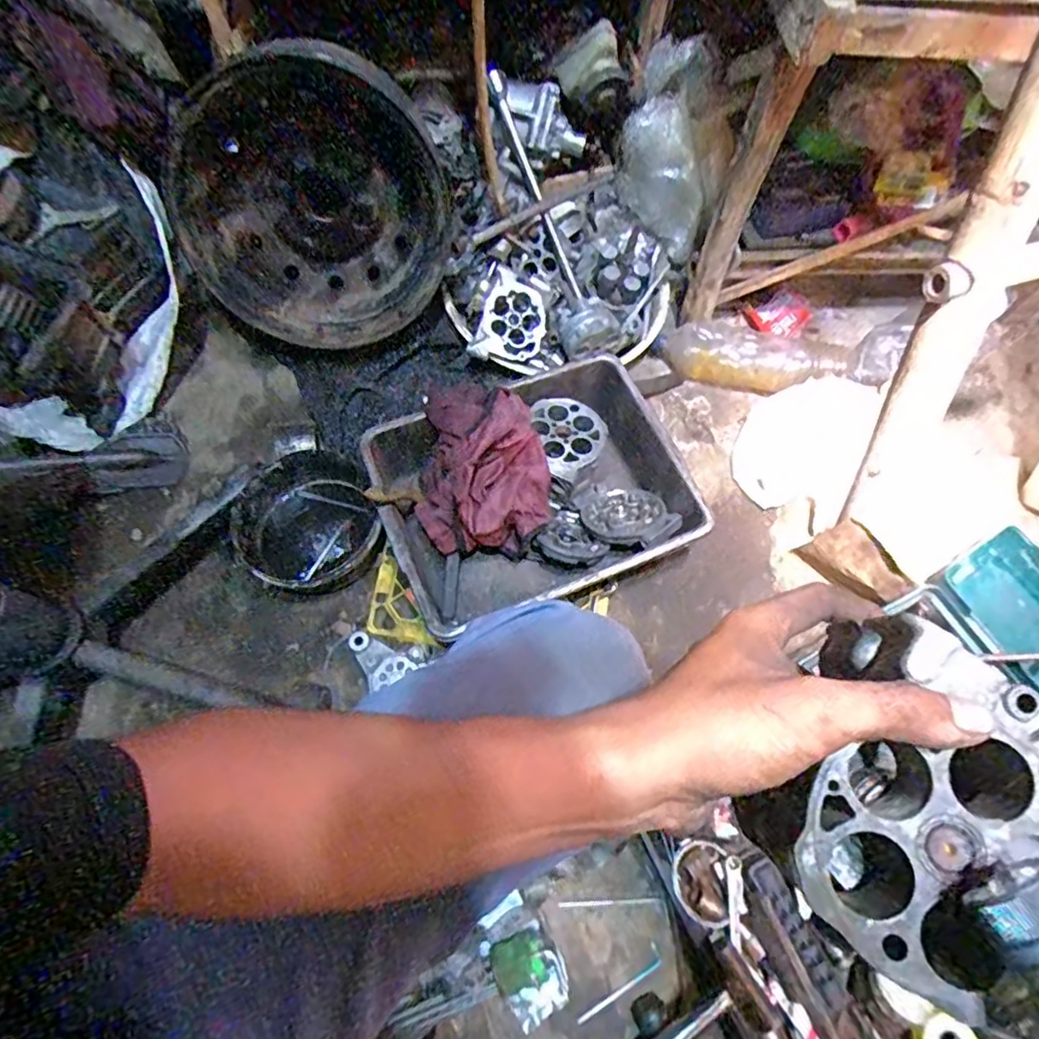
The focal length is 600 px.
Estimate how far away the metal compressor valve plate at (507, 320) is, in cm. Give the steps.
Opposite edges: (510, 270), (482, 359)
Physical span ≈ 14.6 cm
Apparent span = √((510 − 482)² + (359 − 270)²) = 93 px
Distance from the camera = focal length × physical span / apparent span = 600 × 14.6 / 93 = 94.2 cm
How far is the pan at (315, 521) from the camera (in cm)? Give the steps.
Opposite edges: (229, 527), (382, 527)
Physical span ≈ 21.4 cm
Apparent span = 382 − 229 = 153 px
Distance from the camera = focal length × physical span / apparent span = 600 × 21.4 / 153 = 83.9 cm
